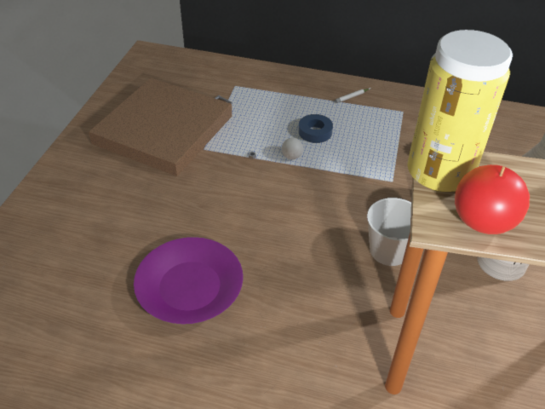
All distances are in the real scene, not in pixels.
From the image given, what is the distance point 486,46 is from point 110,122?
2.549ft

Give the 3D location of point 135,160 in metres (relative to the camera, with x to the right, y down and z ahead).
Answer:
(-0.250, -0.080, 1.122)

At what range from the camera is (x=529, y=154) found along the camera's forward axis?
81.7cm

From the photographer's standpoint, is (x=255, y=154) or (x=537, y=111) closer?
(x=255, y=154)

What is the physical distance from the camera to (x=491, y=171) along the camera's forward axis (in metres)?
0.573

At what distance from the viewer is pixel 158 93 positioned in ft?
3.998

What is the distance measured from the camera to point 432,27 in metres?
1.505

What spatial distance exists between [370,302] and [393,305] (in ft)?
0.142

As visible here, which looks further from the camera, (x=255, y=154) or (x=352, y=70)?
(x=352, y=70)

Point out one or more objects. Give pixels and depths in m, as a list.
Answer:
- jar (458, 107): 0.561 m
- plate (188, 280): 0.930 m

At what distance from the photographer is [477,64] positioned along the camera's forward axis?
53.5 centimetres

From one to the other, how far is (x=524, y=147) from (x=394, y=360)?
603 mm

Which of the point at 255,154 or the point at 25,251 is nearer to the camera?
the point at 25,251

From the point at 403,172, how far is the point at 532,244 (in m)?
0.529

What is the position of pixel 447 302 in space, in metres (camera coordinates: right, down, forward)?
(0.260, 0.146, 0.913)

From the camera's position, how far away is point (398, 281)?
0.847 metres

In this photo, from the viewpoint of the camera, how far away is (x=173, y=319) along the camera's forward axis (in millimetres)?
862

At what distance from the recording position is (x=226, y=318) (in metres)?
0.889
